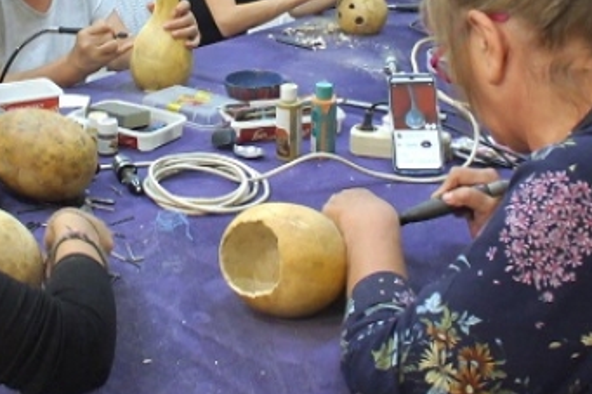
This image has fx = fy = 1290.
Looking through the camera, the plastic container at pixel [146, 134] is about 1.95 m away.
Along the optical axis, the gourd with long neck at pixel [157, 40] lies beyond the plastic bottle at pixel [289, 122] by 0.39 m.
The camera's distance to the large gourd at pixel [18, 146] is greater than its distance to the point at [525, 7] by 0.37 m.
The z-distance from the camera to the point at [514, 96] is 1.39 m.
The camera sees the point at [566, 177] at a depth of 1.26 m.
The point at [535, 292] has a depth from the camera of 1.24 m.
